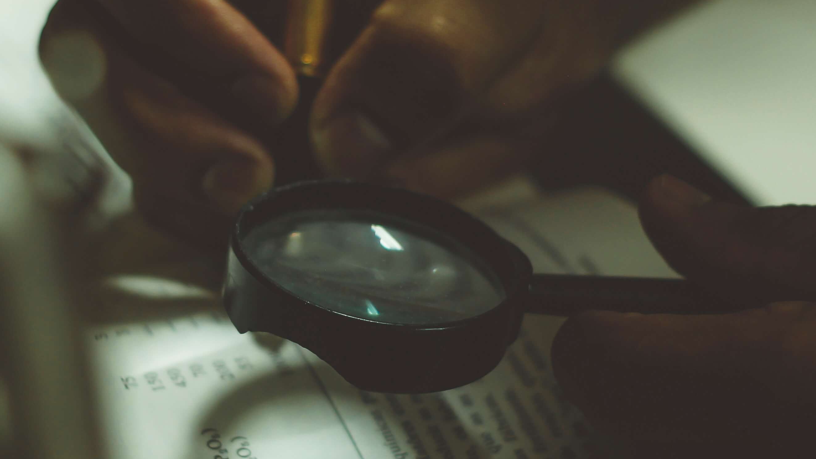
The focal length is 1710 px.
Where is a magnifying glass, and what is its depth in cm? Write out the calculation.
Pixel: (404, 286)
Edge pixels: (226, 262), (717, 310)
Span in pixels = √((717 - 226)² + (310 - 262)²) = 493 px
True span ≈ 8.8 cm
Distance from the camera = focal length × true span / span in pixels = 1710 × 8.8 / 493 = 30.5 cm
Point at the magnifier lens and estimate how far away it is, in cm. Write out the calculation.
Pixel: (372, 267)
Edge pixels: (244, 238), (504, 295)
Span in pixels = √((504 - 244)² + (295 - 238)²) = 266 px
True span ≈ 4.9 cm
Distance from the camera = focal length × true span / span in pixels = 1710 × 4.9 / 266 = 31.5 cm
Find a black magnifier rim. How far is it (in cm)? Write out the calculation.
Pixel: (375, 337)
Edge pixels: (228, 257), (520, 328)
Span in pixels = √((520 - 228)² + (328 - 257)²) = 301 px
True span ≈ 5.2 cm
Distance from the camera = focal length × true span / span in pixels = 1710 × 5.2 / 301 = 29.5 cm
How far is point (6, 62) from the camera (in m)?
0.397
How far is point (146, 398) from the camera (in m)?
0.315
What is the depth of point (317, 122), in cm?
33.9
